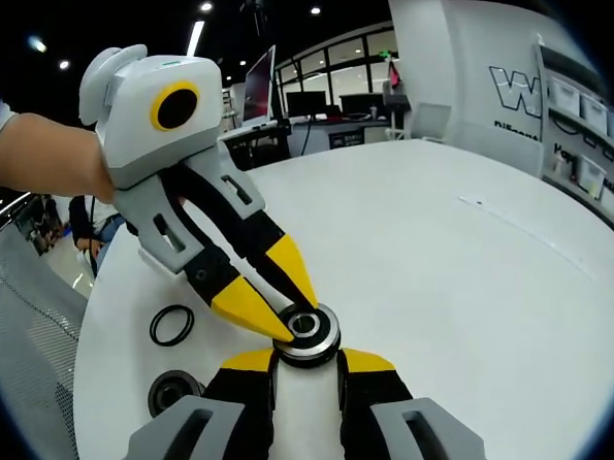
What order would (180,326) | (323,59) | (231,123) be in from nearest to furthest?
(180,326), (323,59), (231,123)

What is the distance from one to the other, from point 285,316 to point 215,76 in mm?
147

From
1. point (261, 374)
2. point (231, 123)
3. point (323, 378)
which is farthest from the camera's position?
point (231, 123)

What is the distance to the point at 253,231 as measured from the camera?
0.123 m

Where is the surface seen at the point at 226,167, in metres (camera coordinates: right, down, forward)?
(-0.053, -0.041, 0.133)

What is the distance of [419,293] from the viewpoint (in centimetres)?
15.5

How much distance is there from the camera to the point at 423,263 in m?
0.184

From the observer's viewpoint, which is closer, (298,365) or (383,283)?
(298,365)

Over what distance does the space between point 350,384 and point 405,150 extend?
0.721m

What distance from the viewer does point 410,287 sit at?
163mm

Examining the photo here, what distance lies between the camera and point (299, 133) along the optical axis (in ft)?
6.383

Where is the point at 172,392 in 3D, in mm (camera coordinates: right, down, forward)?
(-77, 92, 81)

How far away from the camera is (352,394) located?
2.50 inches

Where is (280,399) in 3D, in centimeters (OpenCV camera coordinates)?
(-1.6, 9.8, 9.8)

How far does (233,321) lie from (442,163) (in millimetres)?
613

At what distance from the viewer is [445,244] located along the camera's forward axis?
8.02 inches

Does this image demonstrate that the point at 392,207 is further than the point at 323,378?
Yes

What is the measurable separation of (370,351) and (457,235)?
0.181 m

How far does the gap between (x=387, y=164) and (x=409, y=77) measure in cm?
208.6

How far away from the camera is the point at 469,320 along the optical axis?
0.401ft

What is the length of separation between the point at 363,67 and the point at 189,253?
4.017 m

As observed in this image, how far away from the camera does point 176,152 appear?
10.3 cm

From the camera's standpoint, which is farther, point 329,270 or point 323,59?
point 323,59
